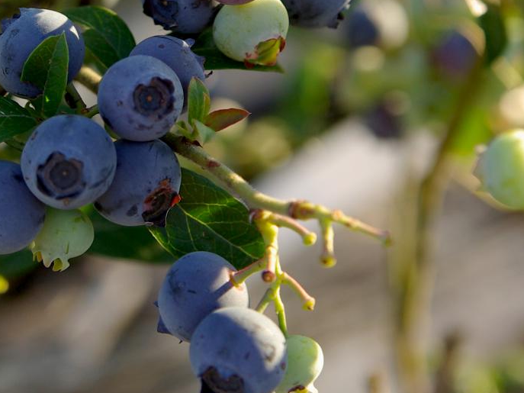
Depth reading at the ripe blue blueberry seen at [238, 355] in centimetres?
20
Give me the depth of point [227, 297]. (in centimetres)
21
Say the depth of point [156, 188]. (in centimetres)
21
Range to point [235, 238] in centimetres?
22
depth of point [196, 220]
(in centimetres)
22
